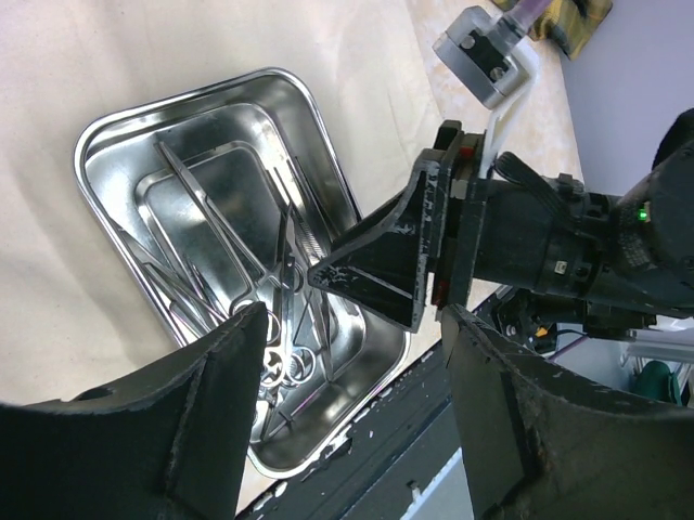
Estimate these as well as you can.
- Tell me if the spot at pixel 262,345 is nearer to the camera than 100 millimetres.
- no
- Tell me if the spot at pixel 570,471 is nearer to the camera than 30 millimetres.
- no
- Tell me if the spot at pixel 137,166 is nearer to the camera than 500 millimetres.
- yes
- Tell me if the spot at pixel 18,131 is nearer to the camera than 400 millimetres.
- yes
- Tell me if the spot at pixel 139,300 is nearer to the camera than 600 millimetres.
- yes
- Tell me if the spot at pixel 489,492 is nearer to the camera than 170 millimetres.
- yes
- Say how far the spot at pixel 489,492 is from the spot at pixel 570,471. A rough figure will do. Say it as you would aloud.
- forty-three millimetres
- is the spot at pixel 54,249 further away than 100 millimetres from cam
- yes
